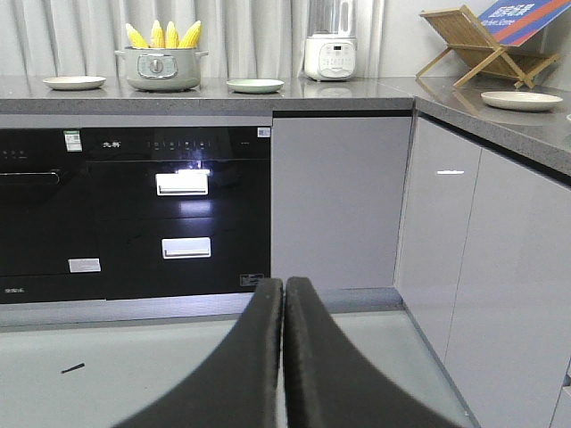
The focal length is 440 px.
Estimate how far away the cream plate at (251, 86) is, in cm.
146.7
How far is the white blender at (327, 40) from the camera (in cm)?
176.9
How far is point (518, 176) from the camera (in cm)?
91.1
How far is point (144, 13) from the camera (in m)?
1.85
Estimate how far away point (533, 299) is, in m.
0.89
